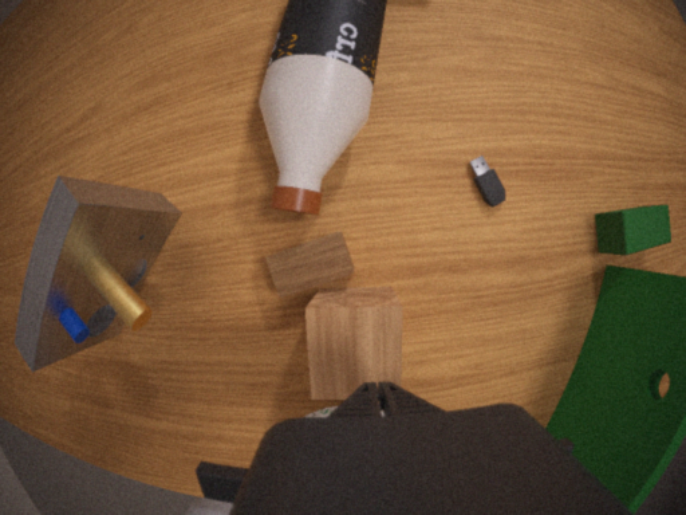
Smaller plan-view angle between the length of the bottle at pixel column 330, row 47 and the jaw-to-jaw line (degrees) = 80
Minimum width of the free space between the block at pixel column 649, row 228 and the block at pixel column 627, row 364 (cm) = 1.2
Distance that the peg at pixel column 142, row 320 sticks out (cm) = 5.3
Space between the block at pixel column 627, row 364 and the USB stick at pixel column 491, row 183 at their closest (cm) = 12.4
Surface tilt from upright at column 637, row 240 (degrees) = 90
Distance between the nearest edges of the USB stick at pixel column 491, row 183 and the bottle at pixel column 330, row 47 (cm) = 8.0
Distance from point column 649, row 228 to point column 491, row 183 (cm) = 15.2
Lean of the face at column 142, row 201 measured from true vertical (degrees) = 0
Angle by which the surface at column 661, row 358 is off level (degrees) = 90
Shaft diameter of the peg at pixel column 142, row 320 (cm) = 1.8
